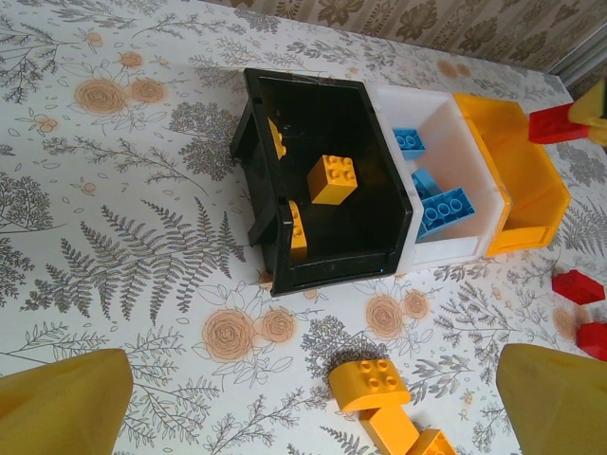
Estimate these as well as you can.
camera fixed. does the white bin at (453, 161) move left or right to get centred horizontally?
a. left b. right
a
Taking the orange bin at (536, 196) as the fixed target, in which direction, right or left, must the yellow brick at (332, 177) travel within the frame?
a. left b. right
b
If the black container at (323, 116) were picked up and set down at the white bin at (453, 161), which way would it have moved across the image: left or right?
a. left b. right
b
